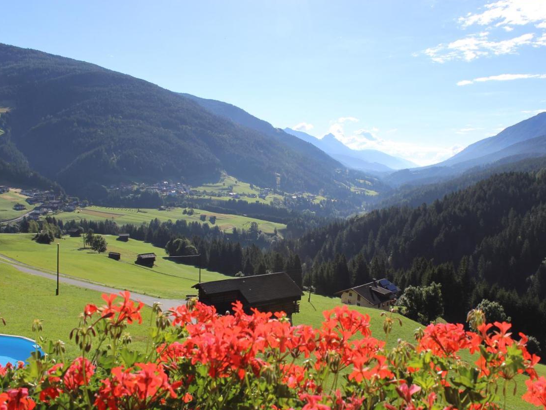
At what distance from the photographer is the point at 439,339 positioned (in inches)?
108

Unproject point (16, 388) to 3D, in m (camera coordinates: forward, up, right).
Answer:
(2.35, -1.11, -1.55)

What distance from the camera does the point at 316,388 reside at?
241cm

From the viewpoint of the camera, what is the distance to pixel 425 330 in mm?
2876

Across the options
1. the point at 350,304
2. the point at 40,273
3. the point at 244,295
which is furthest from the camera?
the point at 350,304

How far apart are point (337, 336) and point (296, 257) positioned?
7453 cm

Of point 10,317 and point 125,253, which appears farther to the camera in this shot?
point 125,253

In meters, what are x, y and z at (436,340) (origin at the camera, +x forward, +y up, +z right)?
(2.67, -0.97, 1.17)

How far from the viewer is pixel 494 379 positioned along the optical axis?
2.21 meters

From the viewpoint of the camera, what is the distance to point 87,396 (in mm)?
2009

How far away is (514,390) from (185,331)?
219 cm

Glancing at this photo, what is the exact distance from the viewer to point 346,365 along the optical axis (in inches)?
97.2

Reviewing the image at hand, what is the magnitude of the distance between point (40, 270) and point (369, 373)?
54.6 meters

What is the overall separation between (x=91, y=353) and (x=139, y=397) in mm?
2411

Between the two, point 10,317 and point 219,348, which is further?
point 10,317

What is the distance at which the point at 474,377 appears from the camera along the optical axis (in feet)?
6.96

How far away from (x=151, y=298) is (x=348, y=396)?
3814 cm

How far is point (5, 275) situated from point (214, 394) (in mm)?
43718

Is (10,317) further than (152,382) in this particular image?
Yes

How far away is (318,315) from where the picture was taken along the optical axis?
37322 millimetres

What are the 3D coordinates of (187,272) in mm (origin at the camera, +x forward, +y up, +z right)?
(74920, -13262, -16701)

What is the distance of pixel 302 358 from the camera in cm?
1187

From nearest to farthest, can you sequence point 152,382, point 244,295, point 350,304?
point 152,382
point 244,295
point 350,304
